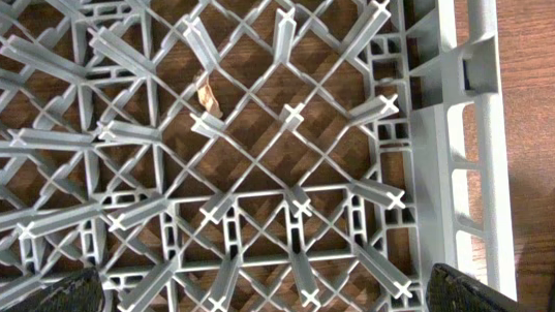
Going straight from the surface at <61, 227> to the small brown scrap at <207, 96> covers 142 mm.
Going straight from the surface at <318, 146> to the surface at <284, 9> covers 115 mm.
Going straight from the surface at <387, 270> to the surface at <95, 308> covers 172 mm.
